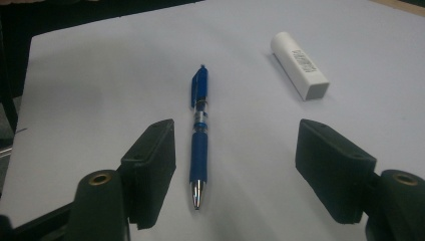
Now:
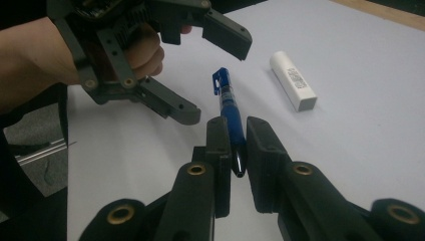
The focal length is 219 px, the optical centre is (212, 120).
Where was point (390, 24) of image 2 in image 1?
[401, 13]
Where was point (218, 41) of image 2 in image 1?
moved
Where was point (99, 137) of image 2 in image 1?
[59, 123]
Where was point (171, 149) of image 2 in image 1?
hidden
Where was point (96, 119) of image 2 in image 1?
[58, 103]
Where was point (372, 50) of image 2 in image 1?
[384, 38]
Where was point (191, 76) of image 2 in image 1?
[179, 58]
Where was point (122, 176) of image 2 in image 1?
[81, 172]
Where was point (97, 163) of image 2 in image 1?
[51, 155]
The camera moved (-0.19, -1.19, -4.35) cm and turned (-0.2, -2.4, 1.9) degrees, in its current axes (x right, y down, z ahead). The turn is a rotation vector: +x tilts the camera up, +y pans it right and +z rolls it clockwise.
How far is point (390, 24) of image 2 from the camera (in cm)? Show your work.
Same point in image 1: (401, 13)
Lens distortion: small
Without the rotation = (401, 13) rotated by (0.2, 2.4, -1.9) degrees = (414, 1)
Parallax in x = 414 - 390 = 24 px
Pixels from centre = 414 - 212 = 202 px
Depth = (focal length * move right - pixels from centre * move ahead) / parallax = (219 * (-0.19) - 202 * (-4.35)) / 24 = (-41.61 - (-878.7)) / 24 = 837.09 / 24 = 34.9 cm
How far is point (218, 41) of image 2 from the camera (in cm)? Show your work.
Same point in image 1: it moved, so can't triangulate
Estimated depth: about 17.6 cm
